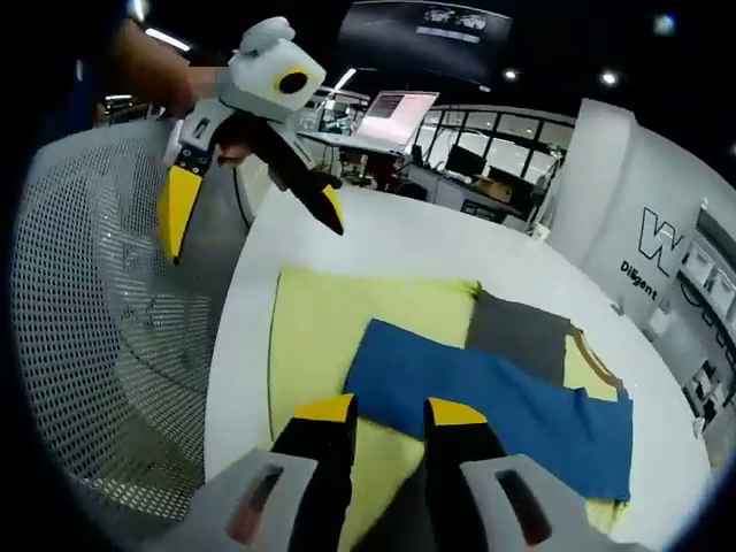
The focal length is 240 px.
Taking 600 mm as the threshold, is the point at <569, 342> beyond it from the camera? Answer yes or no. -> No.
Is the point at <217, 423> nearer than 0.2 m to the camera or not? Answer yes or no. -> Yes.
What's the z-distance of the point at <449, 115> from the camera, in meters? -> 4.528 m, roughly.
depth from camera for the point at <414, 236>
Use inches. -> It's roughly 16.9 in from the lens.
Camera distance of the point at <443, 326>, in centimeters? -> It's about 23.1 cm away.
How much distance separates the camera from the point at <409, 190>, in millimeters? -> The point at <409, 190> sits about 2689 mm away.
